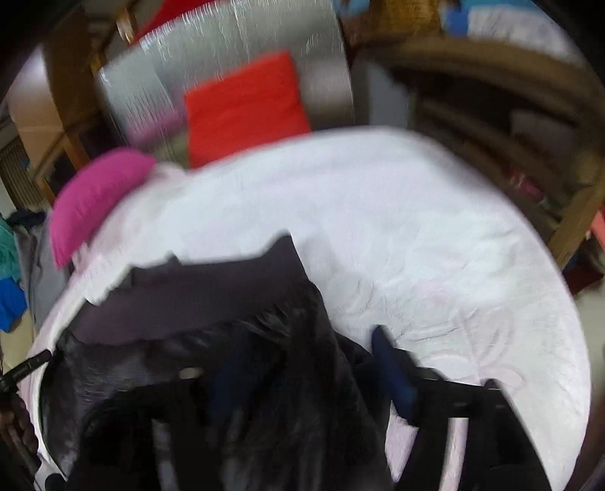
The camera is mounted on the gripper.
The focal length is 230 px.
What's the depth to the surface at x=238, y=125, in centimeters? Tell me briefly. The surface at x=238, y=125 appears at a camera distance of 57 cm.
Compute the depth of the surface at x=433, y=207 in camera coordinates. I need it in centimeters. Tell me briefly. The surface at x=433, y=207 has a depth from the camera of 27 cm.
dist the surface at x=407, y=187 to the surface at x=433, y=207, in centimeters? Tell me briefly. Taking depth into account, the surface at x=407, y=187 and the surface at x=433, y=207 are 5 cm apart.
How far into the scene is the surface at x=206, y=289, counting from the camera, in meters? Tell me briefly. Relative to the camera, the surface at x=206, y=289 sits at a depth of 0.23 m.
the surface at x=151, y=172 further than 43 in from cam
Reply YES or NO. NO
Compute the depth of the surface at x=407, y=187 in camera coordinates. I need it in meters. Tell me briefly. The surface at x=407, y=187 lies at roughly 0.31 m from the camera.
